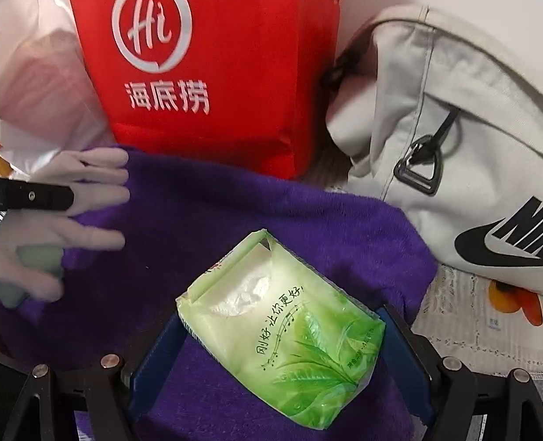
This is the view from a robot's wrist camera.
Work out which of point (312, 353) and point (79, 283) is closer to the camera.
Answer: point (312, 353)
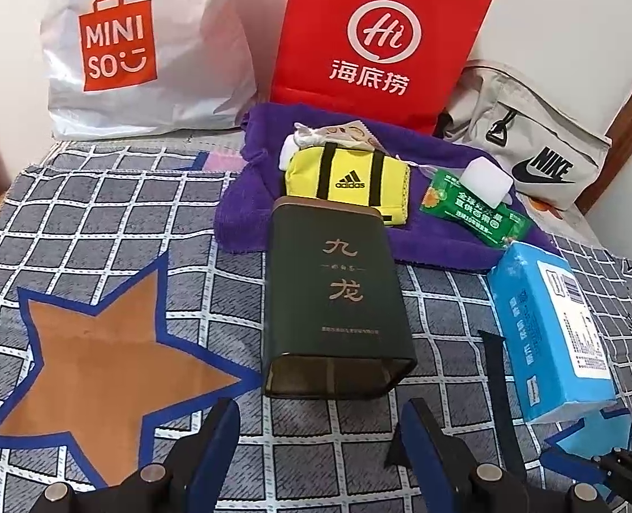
Work out which of point (91, 362) and point (325, 175) is closer to the camera.
Answer: point (91, 362)
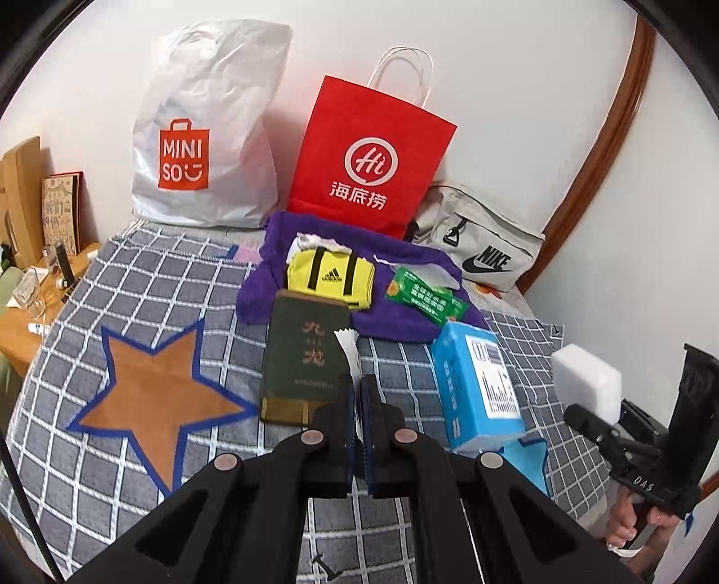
Work out which of point (585, 388) and point (396, 377) is closer to the camera.
Answer: point (585, 388)
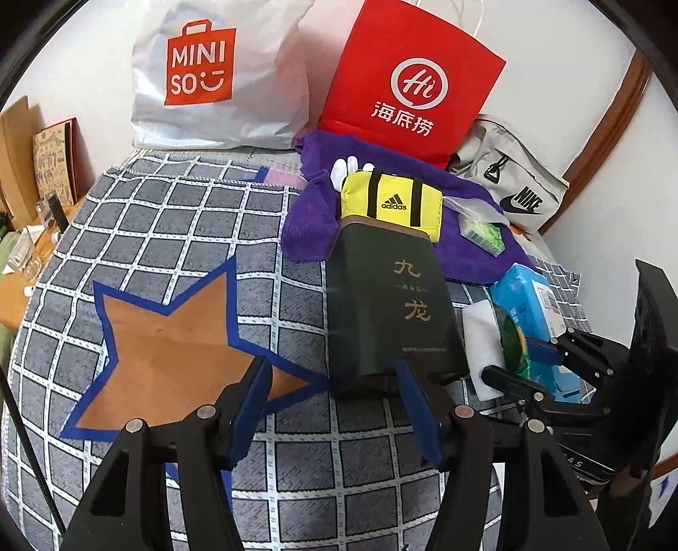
Work out which of point (263, 487) and point (421, 285) is closer to the camera.
Answer: point (263, 487)
